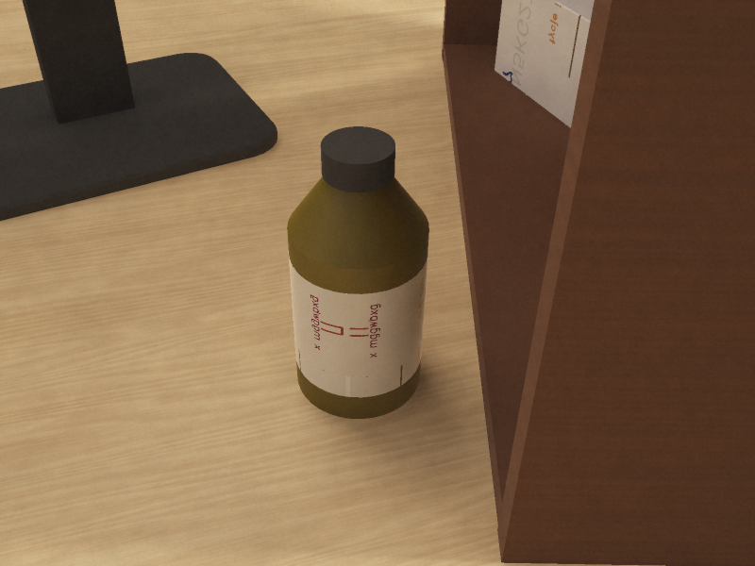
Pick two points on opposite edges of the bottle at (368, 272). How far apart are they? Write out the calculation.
True span ~ 5.8 cm
Opposite edges: (290, 272), (426, 272)
Span in pixels = 426 - 290 = 136 px
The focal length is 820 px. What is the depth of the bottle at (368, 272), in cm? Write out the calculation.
Depth = focal length * true span / span in pixels = 820 * 5.8 / 136 = 35.0 cm
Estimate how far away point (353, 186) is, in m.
0.322
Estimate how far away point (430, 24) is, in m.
0.756
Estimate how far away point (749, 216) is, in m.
0.221
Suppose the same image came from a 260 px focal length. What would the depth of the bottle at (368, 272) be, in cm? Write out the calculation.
Depth = focal length * true span / span in pixels = 260 * 5.8 / 136 = 11.1 cm
